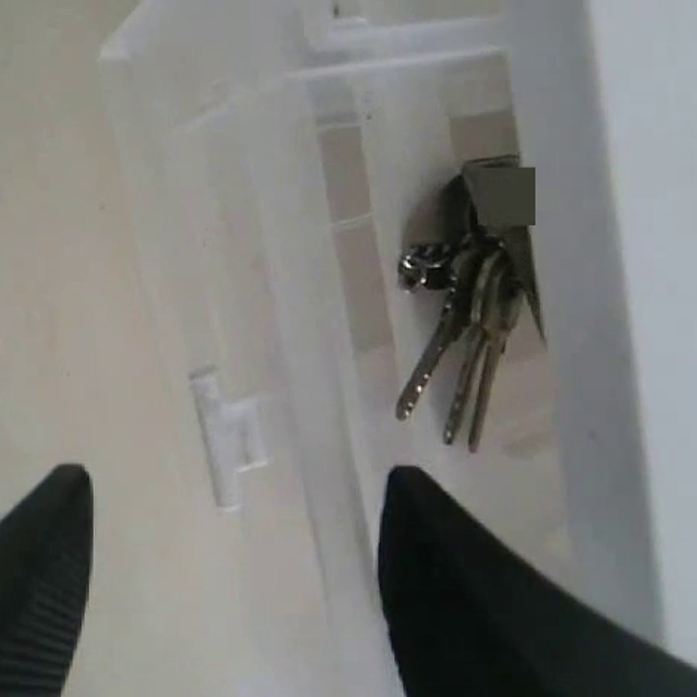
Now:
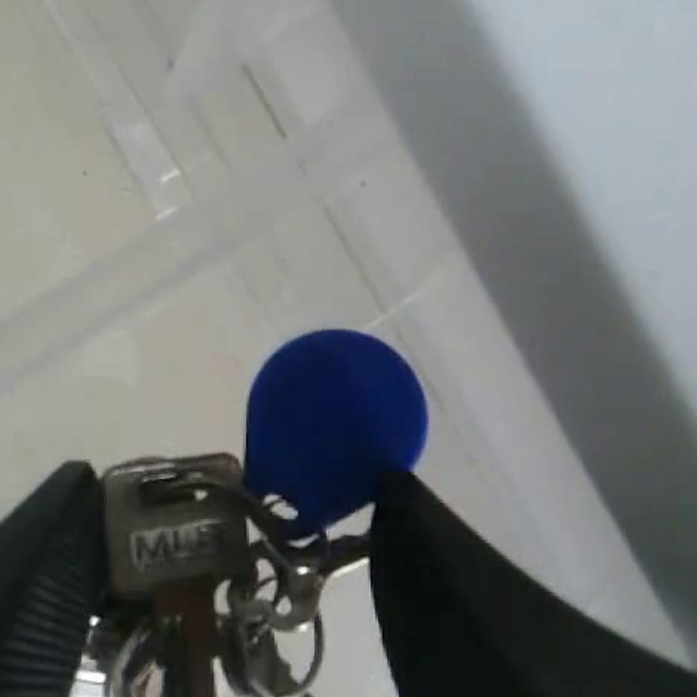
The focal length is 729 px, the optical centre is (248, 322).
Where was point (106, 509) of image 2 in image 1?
on the gripper
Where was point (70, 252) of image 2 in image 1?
[74, 135]
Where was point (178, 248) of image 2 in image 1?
[162, 167]
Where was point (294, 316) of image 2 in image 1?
[233, 258]
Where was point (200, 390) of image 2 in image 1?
[140, 290]
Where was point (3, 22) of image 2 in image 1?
out of view
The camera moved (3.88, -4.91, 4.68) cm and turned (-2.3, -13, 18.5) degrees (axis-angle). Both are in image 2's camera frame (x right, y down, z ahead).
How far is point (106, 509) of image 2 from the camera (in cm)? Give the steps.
Same point in image 1: it moves with the camera, so can't triangulate
Depth ≈ 11.3 cm
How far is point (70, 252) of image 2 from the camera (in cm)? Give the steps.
Same point in image 1: (74, 135)
Lens distortion: small
Without the rotation = (74, 135) rotated by (2.3, 13, -18.5) degrees = (186, 149)
Parallax in x = 186 - 70 = 116 px
Pixels from centre = 186 - 248 = -62 px
Depth = (focal length × move right - pixels from centre × move ahead) / parallax = (729 × 3.88 - (-62) × 4.68) / 116 = (2828.52 - (-290.16)) / 116 = 3118.68 / 116 = 26.9 cm
